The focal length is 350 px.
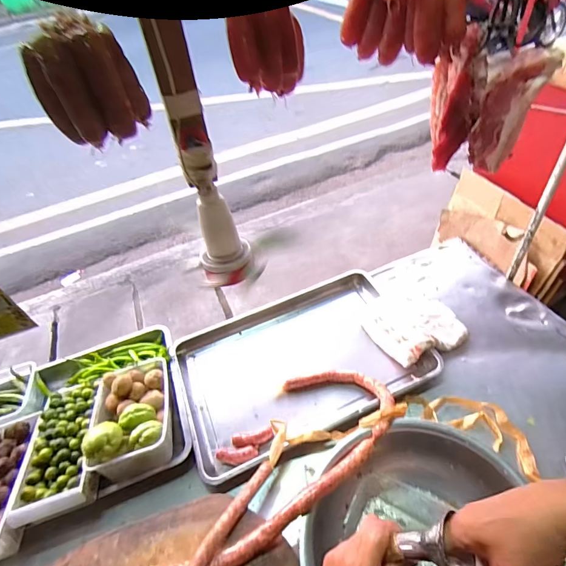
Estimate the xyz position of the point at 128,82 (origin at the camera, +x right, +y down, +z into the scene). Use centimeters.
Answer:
(-15.0, -19.4, 36.0)

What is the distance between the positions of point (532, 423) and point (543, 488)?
531mm

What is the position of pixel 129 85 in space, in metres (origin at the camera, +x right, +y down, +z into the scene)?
(-0.149, -0.193, 0.362)

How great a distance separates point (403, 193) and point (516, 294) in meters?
1.613

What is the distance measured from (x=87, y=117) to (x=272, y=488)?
0.680 m

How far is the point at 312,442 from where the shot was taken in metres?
0.705

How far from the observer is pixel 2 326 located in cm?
50.8

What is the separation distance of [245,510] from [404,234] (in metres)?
1.894

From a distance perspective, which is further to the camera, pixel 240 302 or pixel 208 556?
pixel 240 302

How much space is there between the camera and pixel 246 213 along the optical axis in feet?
9.259

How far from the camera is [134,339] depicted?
966 millimetres

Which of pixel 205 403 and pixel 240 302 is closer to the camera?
pixel 205 403

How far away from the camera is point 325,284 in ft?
3.504

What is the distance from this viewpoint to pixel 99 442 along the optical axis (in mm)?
627

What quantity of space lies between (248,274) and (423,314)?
0.560 metres

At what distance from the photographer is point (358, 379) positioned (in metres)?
0.794

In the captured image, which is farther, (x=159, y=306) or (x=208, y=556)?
(x=159, y=306)

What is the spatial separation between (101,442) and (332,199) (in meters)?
2.294

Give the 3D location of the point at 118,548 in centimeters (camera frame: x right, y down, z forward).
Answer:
(-26.6, 43.2, 56.4)

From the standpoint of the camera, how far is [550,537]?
0.782 ft

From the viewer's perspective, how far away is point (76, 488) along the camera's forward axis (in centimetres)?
62.1

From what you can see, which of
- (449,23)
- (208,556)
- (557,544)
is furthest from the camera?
(208,556)

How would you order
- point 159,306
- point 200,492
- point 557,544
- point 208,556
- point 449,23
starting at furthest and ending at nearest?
point 159,306, point 200,492, point 208,556, point 449,23, point 557,544
